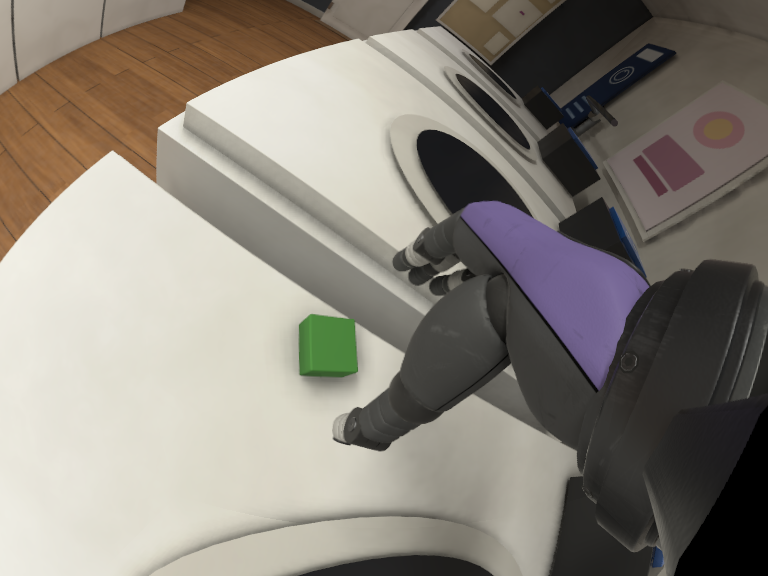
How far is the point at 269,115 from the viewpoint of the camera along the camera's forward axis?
40.7 cm

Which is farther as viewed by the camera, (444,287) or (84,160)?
(84,160)

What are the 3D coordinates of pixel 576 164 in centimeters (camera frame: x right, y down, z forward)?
(98.2, -63.0, 125.9)

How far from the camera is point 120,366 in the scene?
0.193 m

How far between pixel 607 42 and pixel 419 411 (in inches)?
169.73

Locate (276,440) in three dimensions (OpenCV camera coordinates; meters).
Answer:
(-0.101, 0.144, 0.252)

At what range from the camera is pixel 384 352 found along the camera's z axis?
14.23 inches

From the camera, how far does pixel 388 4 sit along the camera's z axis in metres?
2.415

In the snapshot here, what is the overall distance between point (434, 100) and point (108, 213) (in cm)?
89.1

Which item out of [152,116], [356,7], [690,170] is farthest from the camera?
[356,7]

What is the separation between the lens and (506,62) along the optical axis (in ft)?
9.034

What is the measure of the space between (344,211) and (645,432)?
0.419m

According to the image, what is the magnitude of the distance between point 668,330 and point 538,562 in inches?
25.22

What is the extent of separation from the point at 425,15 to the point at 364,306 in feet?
12.718

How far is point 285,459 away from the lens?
0.815 ft

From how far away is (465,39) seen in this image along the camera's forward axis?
255.4 cm

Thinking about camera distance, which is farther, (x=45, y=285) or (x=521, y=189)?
(x=521, y=189)

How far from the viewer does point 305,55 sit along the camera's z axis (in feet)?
1.775

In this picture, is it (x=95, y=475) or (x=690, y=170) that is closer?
(x=95, y=475)

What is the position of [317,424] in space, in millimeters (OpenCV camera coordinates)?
(-67, 137, 281)

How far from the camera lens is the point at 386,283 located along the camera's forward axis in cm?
47.4

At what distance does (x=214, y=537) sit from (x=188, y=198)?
1.649 ft

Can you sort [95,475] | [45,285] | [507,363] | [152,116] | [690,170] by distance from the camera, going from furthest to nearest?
[152,116]
[690,170]
[45,285]
[95,475]
[507,363]
